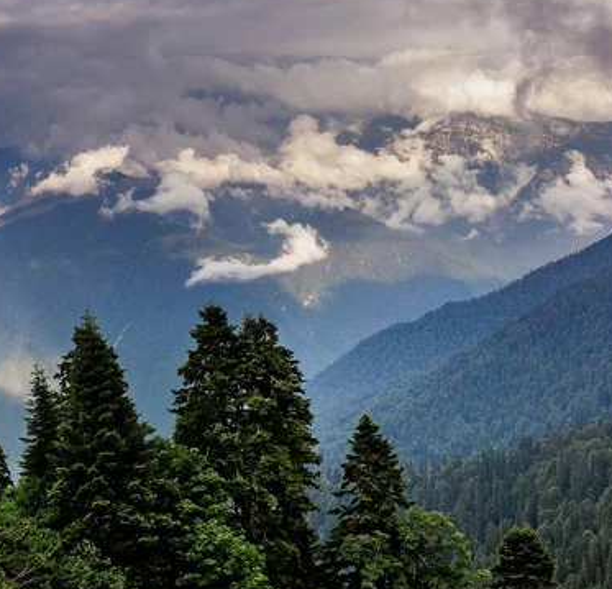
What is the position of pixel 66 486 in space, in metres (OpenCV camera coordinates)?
(-8.87, 7.14, 29.66)

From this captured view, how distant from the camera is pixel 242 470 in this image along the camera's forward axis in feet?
116

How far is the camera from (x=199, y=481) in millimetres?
32489

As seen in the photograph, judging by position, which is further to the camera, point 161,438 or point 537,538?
point 537,538

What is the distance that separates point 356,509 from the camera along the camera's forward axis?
36.4 metres

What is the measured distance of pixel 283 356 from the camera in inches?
1527

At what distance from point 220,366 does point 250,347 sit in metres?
1.77

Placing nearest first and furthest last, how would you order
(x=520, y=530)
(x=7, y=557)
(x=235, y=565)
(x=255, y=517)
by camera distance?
(x=7, y=557) → (x=235, y=565) → (x=255, y=517) → (x=520, y=530)

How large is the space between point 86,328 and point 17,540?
9.61 meters

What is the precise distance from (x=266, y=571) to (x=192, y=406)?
7.98 meters

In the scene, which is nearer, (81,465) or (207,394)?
(81,465)

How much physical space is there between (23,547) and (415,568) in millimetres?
17359

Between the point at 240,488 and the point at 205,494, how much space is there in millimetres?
2040

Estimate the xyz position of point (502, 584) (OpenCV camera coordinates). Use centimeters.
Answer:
(1017, 1512, 4263)

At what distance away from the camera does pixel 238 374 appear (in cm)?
3638

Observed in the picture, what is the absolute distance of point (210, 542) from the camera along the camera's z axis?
95.2 ft

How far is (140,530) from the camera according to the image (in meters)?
29.1

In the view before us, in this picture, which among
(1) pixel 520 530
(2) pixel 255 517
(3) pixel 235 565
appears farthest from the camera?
(1) pixel 520 530

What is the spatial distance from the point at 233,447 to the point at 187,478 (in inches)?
121

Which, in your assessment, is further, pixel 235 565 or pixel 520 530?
pixel 520 530

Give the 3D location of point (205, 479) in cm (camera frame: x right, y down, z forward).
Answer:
(-399, 742, 3220)

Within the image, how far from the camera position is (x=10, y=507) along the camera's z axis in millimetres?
31789

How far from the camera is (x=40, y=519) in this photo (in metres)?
29.5
